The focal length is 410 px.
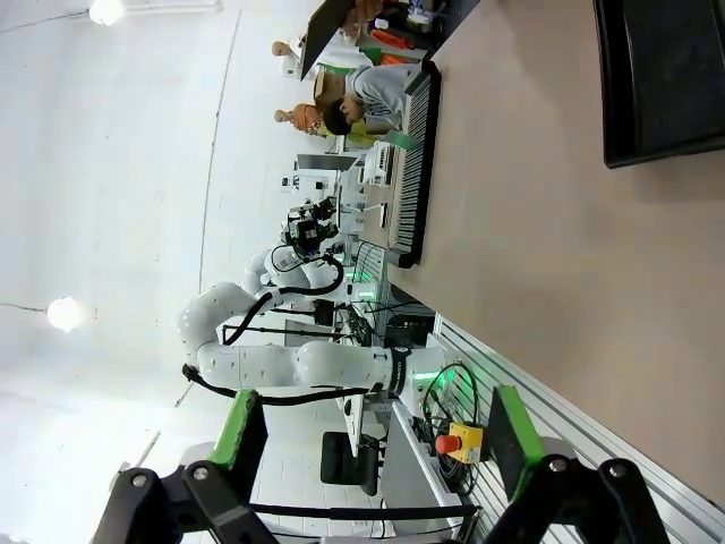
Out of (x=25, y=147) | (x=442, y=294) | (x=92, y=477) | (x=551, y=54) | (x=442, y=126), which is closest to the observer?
(x=551, y=54)

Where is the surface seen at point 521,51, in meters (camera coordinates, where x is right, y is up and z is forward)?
(0.217, 0.321, 0.471)

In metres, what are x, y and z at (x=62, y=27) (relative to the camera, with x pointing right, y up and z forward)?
(-4.467, 3.787, 3.897)

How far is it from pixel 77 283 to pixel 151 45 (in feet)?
11.609

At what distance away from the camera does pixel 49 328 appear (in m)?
4.850

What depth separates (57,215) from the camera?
179.55 inches

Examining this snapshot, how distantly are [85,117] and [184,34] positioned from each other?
179.0cm

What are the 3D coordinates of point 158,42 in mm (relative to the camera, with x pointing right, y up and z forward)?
(-2862, 3339, 4419)

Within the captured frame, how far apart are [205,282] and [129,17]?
162.35 inches

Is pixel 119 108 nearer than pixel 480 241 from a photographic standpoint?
No

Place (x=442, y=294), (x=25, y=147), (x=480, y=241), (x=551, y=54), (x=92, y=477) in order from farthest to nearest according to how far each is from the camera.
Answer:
(x=25, y=147) > (x=92, y=477) > (x=442, y=294) > (x=480, y=241) > (x=551, y=54)

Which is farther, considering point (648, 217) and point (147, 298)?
point (147, 298)

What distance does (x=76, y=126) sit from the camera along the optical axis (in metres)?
4.366

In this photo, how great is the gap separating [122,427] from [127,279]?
7.240 ft

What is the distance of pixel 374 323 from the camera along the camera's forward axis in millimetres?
2201

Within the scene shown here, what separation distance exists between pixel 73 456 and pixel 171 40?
524.5cm

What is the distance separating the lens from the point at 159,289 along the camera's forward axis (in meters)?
5.218

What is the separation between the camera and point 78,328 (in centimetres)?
499.8

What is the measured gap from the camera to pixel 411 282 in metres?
0.945

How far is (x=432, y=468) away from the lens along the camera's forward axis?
0.944m

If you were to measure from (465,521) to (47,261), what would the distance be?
627.4 centimetres

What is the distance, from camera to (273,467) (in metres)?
3.821
